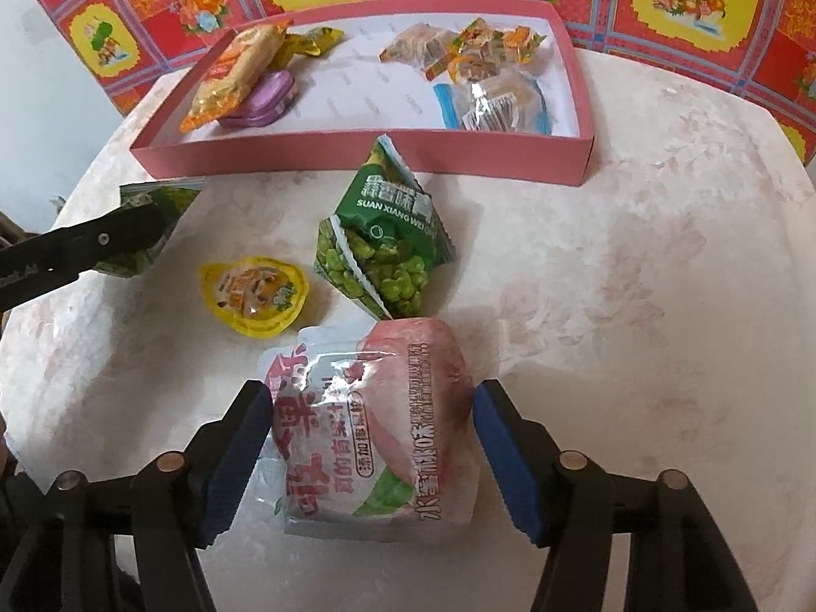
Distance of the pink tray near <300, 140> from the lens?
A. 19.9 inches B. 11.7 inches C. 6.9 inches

C

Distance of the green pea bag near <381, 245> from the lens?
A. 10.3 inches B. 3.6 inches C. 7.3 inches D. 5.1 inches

D

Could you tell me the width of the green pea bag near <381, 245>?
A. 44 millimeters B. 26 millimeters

A

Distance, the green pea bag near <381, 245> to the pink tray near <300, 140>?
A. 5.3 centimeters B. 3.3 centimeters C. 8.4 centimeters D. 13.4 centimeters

C

